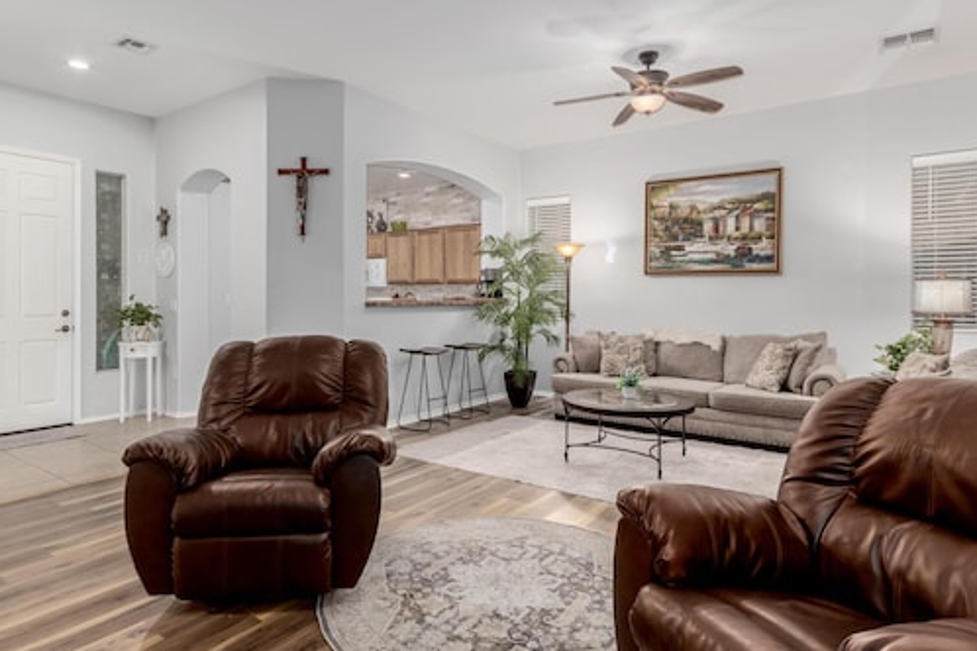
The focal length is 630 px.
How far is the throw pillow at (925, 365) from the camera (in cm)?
413.7
